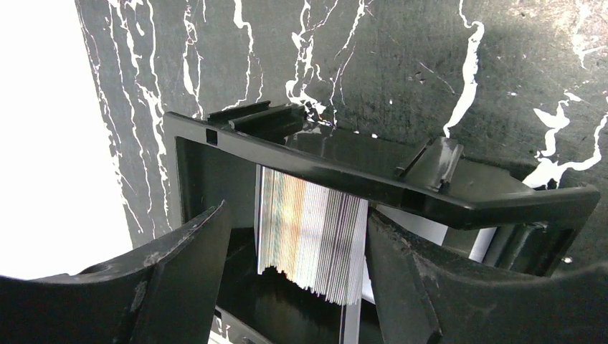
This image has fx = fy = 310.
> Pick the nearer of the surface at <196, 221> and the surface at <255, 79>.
the surface at <196, 221>
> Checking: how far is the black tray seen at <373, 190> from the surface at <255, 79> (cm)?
about 13.8cm
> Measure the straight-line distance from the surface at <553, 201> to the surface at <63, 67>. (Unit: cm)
about 43.2cm
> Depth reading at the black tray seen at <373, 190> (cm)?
about 10.8cm
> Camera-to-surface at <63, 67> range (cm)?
about 33.4cm
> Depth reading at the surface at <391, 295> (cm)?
about 10.3cm
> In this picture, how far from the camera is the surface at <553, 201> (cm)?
about 10.0cm
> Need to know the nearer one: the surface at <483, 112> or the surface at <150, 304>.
the surface at <150, 304>
